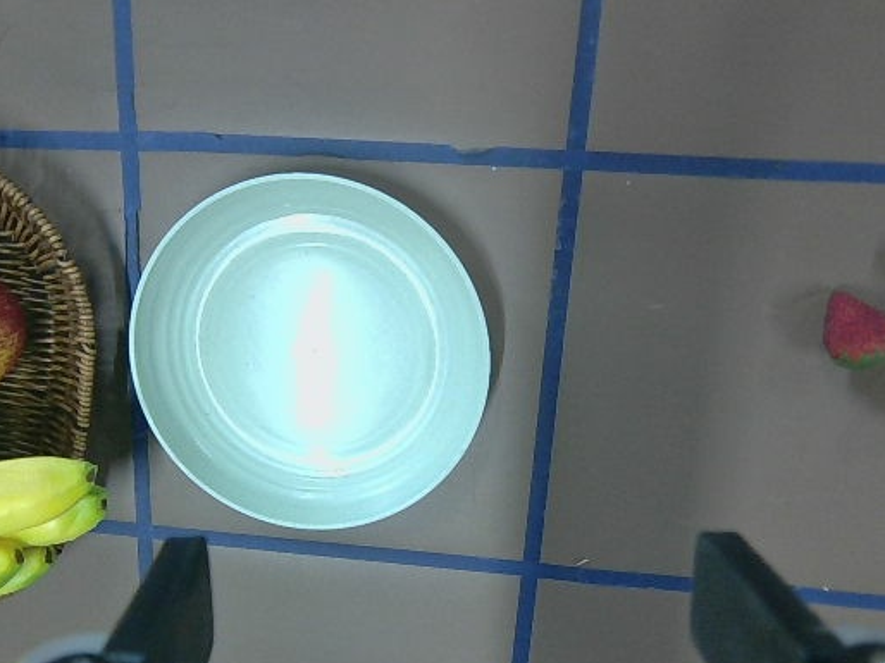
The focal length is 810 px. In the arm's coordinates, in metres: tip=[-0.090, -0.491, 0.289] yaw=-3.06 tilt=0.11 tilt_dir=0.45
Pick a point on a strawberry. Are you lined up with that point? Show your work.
Strawberry: at (858, 331)
Going straight down, the gripper lands at: (478, 305)
Error right in the picture ≈ 0.185 m
Error up in the picture ≈ -0.013 m
Picture right, in the arm's axes = (cos(yaw), sin(yaw)) = (cos(-3.06), sin(-3.06)) = (-0.997, -0.082)
Picture up, in the arm's axes = (-sin(yaw), cos(yaw)) = (0.082, -0.997)
Move = error right · picture right + error up · picture up = 0.185 · (-0.997, -0.082) + (-0.013) · (0.082, -0.997) = (-0.186, -0.002) m
New position = tip + move = (-0.090, -0.491) + (-0.186, -0.002) = (-0.276, -0.493) m
Length of the move = √((-0.186)² + (-0.002)²) = 0.186 m
Lined up (within 0.02 m)? 0.186 ≥ 0.02, so no
